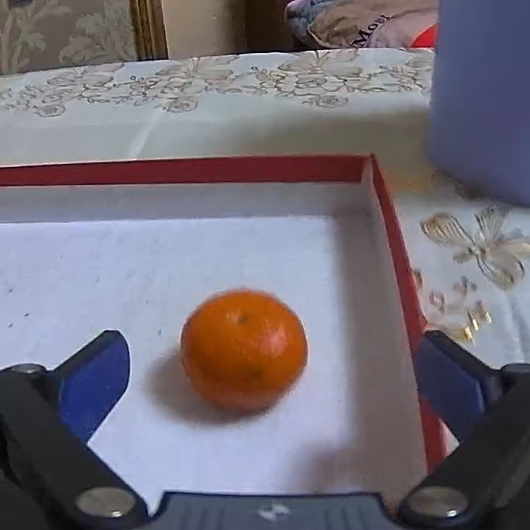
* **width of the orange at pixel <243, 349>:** 4.4 centimetres
